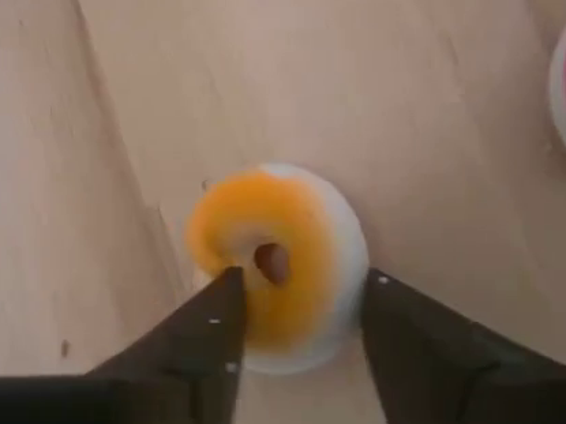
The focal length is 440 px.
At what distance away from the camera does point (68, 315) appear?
0.441 ft

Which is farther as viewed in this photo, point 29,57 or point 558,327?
point 29,57

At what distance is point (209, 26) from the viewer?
4.85 inches

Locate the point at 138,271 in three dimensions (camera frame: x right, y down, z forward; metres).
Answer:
(-0.042, 0.018, 0.128)

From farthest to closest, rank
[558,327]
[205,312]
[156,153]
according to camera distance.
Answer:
[156,153], [558,327], [205,312]

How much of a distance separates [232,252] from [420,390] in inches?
2.00

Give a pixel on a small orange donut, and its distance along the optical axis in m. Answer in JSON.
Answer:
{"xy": [272, 263], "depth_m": 0.106}

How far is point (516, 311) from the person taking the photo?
101 mm

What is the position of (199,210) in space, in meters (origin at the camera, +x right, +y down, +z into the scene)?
(-0.021, 0.000, 0.110)

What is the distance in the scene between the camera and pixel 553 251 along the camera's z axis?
99 mm

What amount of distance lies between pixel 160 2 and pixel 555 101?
0.105 metres

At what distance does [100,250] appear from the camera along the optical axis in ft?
0.432

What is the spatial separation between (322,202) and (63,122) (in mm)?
90

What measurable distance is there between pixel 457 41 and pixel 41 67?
12.4cm

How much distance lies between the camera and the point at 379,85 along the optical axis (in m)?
0.110

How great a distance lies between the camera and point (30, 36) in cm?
14.1

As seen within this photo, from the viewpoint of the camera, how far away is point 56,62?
13.8cm

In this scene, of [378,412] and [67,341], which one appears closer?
[378,412]
